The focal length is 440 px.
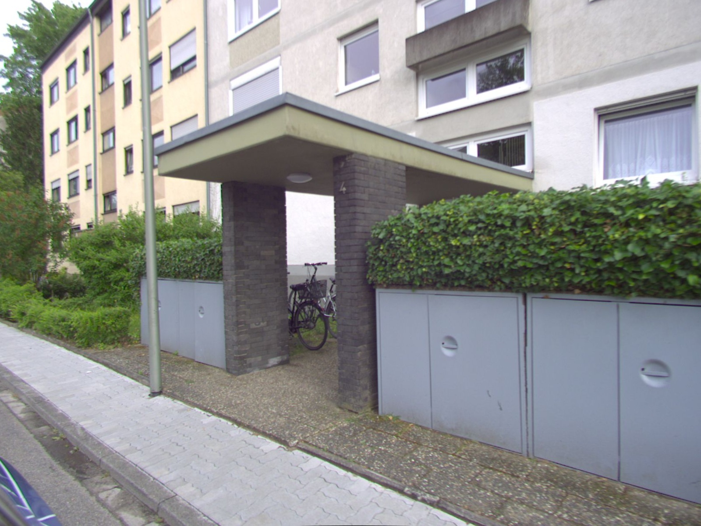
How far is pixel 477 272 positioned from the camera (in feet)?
10.1

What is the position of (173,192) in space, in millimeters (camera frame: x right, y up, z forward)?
(-6180, 2375, 15339)

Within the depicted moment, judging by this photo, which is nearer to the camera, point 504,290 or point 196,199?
point 504,290

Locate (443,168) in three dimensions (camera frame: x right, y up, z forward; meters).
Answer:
(1.04, 1.02, 4.86)

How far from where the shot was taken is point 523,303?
9.59ft

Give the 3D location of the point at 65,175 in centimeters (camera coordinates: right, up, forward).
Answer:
(-1544, 456, 2390)

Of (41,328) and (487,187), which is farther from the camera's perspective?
(41,328)

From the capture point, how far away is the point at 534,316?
286 centimetres

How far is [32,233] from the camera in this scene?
1327cm

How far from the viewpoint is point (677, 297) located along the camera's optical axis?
2351 mm

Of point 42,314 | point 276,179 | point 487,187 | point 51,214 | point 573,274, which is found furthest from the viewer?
point 51,214

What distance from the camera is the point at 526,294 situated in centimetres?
292

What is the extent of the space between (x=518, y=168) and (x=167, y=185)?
1283cm

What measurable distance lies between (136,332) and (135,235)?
121 inches

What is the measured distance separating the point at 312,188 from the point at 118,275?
641 centimetres

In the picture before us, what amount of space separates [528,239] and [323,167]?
229cm

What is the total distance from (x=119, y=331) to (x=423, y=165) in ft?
18.5

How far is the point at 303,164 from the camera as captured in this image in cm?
429

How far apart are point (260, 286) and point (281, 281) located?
304mm

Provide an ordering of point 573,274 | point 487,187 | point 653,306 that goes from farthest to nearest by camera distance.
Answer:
point 487,187, point 573,274, point 653,306

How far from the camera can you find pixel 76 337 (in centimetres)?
768

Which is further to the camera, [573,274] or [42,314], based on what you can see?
[42,314]

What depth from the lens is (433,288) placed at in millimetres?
3409
